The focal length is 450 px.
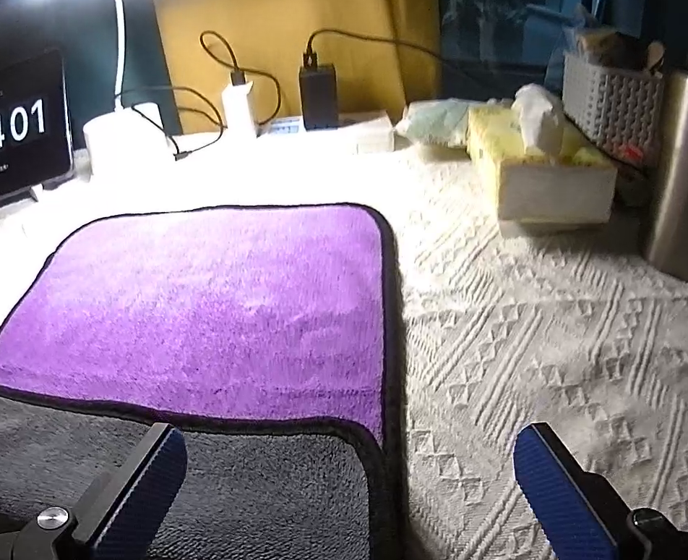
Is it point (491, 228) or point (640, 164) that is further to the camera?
point (640, 164)

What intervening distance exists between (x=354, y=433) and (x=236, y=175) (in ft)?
1.081

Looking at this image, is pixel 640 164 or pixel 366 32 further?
pixel 366 32

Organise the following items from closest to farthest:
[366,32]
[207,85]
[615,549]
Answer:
[615,549] < [366,32] < [207,85]

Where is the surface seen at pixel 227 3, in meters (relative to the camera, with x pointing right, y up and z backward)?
(-0.132, 0.313, -0.420)

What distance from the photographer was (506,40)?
2.320 m

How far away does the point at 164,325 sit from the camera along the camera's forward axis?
0.271m

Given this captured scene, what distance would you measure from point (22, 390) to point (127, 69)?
1.420 ft

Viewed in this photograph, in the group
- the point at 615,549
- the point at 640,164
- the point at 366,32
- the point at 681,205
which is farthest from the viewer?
the point at 366,32

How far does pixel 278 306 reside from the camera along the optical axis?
0.911 feet

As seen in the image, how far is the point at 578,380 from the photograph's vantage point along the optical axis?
0.218 metres

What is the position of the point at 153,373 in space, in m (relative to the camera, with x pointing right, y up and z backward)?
(-0.112, -0.054, -0.241)

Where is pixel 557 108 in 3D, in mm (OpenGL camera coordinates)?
(165, 135, -300)

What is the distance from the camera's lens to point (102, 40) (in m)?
0.443

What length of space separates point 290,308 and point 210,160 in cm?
28.1

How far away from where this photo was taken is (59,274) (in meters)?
0.326

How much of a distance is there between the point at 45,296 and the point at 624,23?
2.543 meters

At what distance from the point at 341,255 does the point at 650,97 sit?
1.250ft

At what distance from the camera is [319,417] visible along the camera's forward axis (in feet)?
0.688

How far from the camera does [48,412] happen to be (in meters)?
0.212

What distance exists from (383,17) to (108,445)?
18.13 inches

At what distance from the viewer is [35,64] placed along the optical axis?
432 mm

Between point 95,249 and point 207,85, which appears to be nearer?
point 95,249
